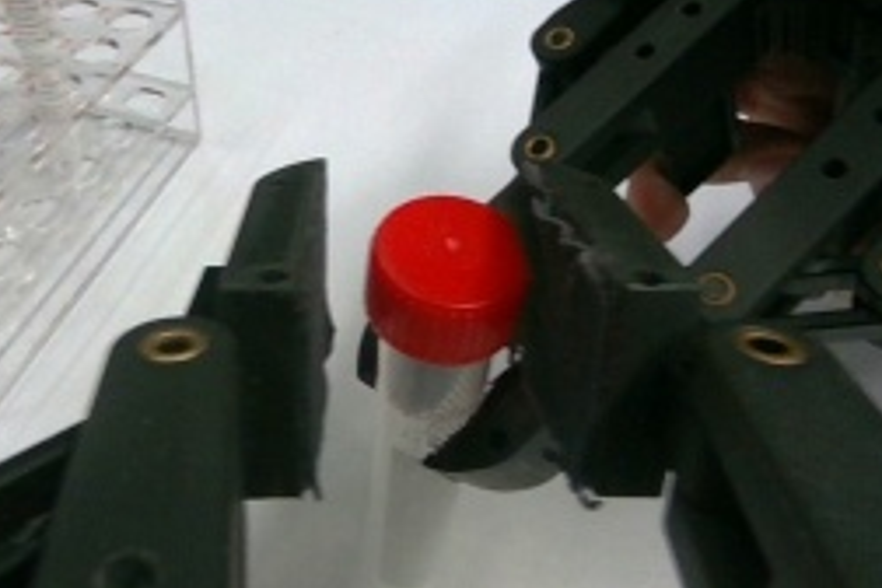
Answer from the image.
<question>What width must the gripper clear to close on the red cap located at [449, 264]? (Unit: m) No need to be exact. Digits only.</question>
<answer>0.02</answer>
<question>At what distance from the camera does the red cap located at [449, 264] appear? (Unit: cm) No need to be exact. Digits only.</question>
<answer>9</answer>
